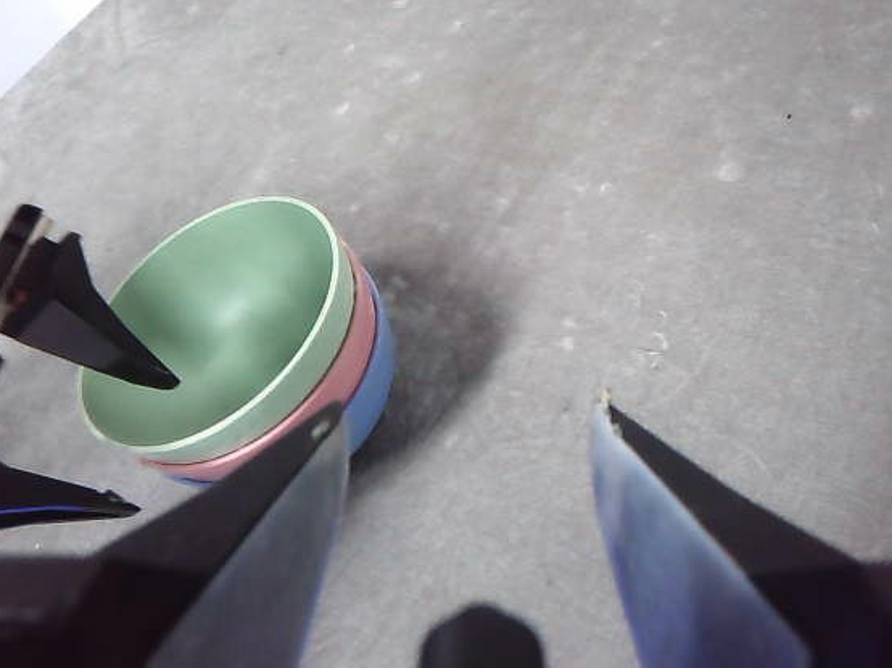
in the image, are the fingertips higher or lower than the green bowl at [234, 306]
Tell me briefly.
The fingertips are lower in the image.
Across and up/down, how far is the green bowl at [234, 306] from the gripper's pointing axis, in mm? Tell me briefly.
It's 143 mm left and 103 mm down.
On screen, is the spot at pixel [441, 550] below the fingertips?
Yes.
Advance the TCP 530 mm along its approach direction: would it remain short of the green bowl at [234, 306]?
no
